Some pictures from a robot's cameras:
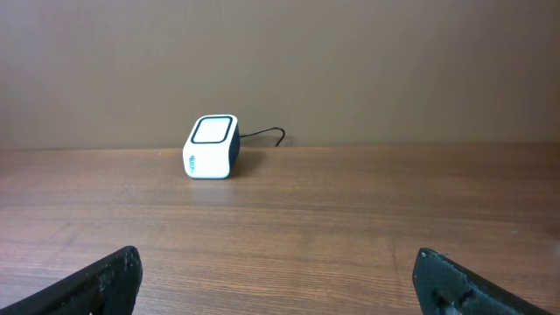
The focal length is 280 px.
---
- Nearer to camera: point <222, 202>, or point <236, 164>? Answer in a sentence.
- Point <222, 202> is nearer.
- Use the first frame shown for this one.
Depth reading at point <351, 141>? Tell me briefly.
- Around 0.625 metres.
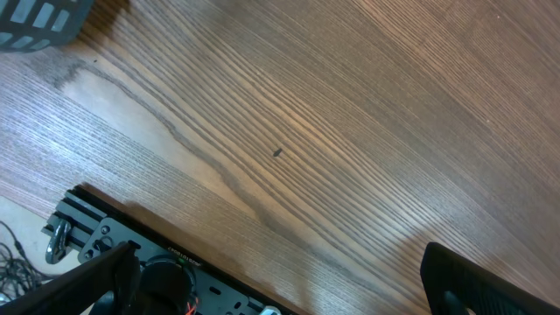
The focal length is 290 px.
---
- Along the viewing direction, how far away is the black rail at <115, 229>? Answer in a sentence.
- The camera is 0.321 metres from the black rail at <115, 229>.
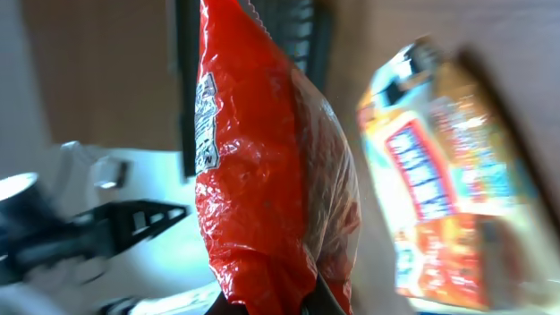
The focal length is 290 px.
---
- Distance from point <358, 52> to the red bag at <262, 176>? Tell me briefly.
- roughly 0.396 metres
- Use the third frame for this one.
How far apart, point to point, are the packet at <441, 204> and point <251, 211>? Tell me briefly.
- Close to 0.199 metres.
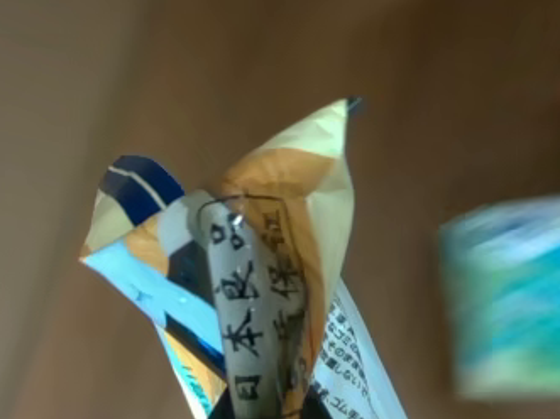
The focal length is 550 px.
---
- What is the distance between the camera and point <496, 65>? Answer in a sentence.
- I'd estimate 0.276 metres.
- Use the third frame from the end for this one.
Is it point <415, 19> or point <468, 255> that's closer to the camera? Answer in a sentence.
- Point <415, 19> is closer to the camera.
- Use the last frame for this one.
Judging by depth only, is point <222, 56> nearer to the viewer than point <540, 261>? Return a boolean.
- False
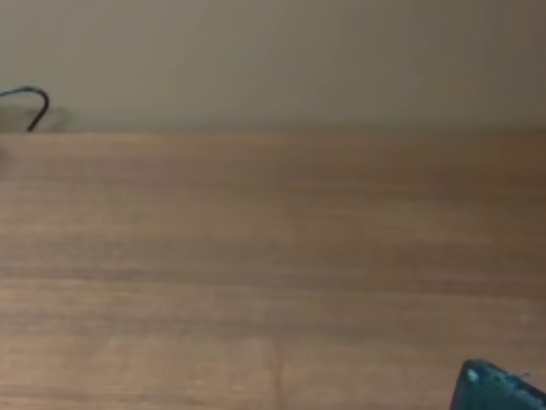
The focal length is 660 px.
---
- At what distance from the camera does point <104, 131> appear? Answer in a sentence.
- I'd estimate 0.625 metres.
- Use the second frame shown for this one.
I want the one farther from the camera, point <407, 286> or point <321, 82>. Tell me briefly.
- point <407, 286>
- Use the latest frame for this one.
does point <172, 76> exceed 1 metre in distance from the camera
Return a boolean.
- False
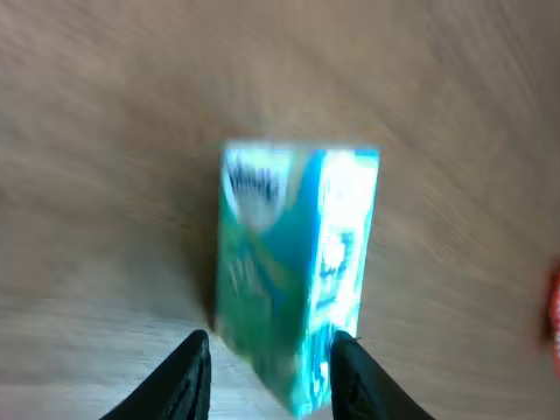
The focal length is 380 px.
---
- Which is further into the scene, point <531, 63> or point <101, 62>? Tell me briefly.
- Probably point <531, 63>.
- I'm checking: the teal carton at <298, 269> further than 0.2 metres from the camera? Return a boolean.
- False
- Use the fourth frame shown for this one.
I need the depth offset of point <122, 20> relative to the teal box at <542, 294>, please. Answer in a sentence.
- I'd say 0.188 metres.
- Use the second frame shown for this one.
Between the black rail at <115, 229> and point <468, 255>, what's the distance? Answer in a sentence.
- It comes to 0.465 metres.
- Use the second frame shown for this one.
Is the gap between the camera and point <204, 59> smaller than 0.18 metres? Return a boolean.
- False
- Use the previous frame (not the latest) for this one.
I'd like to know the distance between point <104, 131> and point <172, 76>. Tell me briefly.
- About 0.086 metres.
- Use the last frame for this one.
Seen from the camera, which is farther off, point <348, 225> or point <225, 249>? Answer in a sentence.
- Point <225, 249> is farther.
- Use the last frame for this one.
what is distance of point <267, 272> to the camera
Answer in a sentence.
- The depth is 0.102 metres.
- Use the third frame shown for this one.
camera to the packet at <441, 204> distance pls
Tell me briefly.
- Maybe 0.220 metres.
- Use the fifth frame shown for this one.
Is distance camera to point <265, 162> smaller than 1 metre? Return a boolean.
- True
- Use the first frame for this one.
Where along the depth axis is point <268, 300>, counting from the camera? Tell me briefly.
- About 0.291 metres from the camera.
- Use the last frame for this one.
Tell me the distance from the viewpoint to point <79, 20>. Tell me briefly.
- 0.101 metres or so.
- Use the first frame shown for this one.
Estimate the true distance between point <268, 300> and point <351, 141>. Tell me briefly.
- Looks like 0.418 metres.
